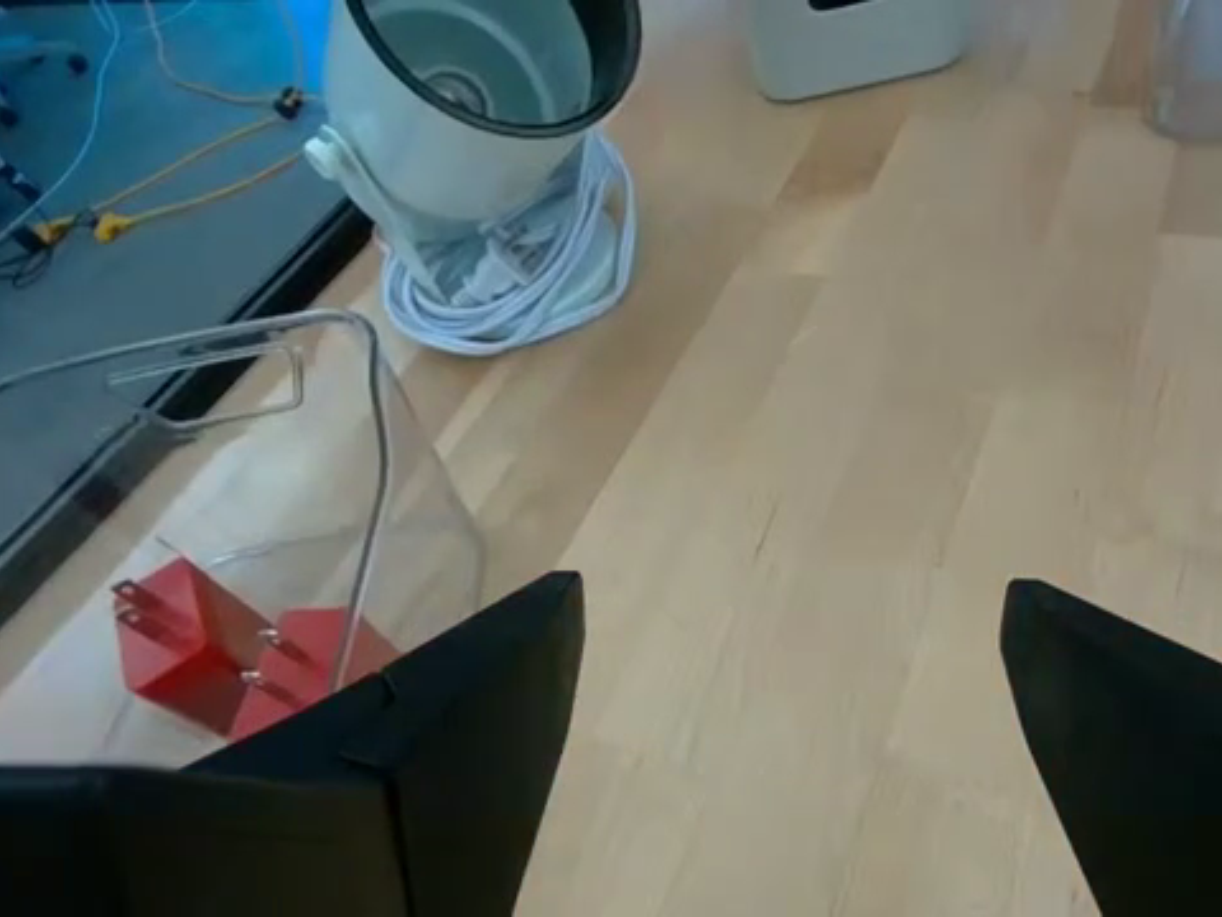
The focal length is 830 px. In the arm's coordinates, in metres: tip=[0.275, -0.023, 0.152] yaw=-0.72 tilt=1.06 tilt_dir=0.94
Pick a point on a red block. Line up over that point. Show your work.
Red block: at (187, 627)
Going straight down, the gripper lands at: (841, 903)
Gap right in the picture ~ -0.203 m
Gap up in the picture ~ 0.076 m
Picture right, in the arm's axes = (cos(yaw), sin(yaw)) = (cos(-0.72), sin(-0.72)) = (0.752, -0.659)
Picture up, in the arm's axes = (-sin(yaw), cos(yaw)) = (0.659, 0.752)
Move = gap right * picture right + gap up * picture up = -0.203 * (0.752, -0.659) + 0.076 * (0.659, 0.752) = (-0.103, 0.191) m
Target = tip + move = (0.275, -0.023) + (-0.103, 0.191) = (0.172, 0.168) m
Length of the move = sqrt((-0.103)**2 + 0.191**2) = 0.217 m
Lined up to begin with (within 0.02 m)? 0.217 >= 0.02, so no
